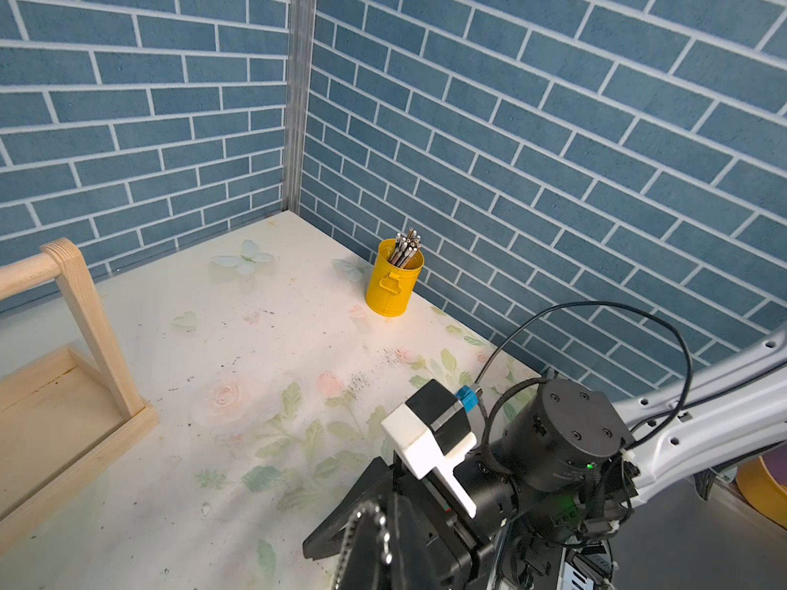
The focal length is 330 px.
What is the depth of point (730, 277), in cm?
48.2
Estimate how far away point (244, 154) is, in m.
0.698
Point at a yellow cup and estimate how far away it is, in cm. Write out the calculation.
Location: (391, 281)
Edge pixels: (372, 271), (413, 286)
Size in the image = sqrt((413 - 372)^2 + (286 - 271)^2) = 44 px
Physical size: about 8.2 cm
Distance from the camera = focal length * physical size / size in the image = 330 * 8.2 / 44 = 61.5 cm
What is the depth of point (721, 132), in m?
0.421
